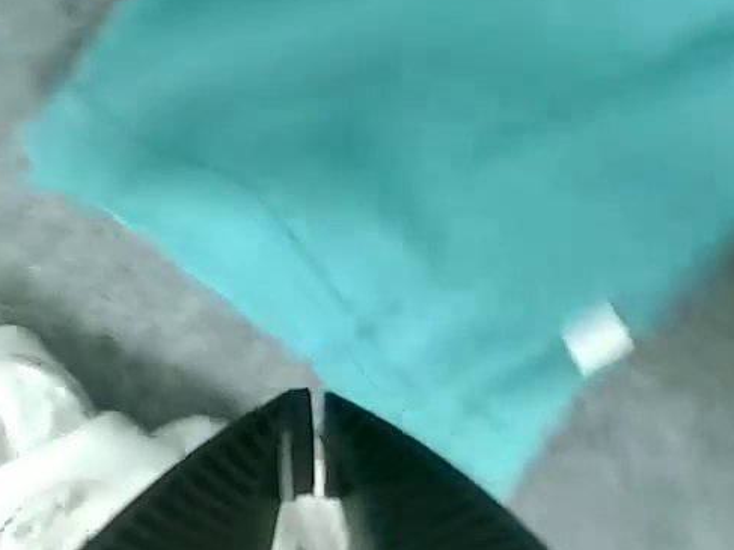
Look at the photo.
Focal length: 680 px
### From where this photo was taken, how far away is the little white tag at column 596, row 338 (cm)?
18.3 centimeters from the camera.

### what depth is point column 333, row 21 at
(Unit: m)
Approximately 0.164 meters.

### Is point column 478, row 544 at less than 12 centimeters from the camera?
Yes

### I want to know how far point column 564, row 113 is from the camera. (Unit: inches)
Roughly 6.6 inches.

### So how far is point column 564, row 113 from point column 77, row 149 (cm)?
Roughly 12.4 centimeters in a straight line.

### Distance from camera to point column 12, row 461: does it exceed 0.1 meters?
Yes

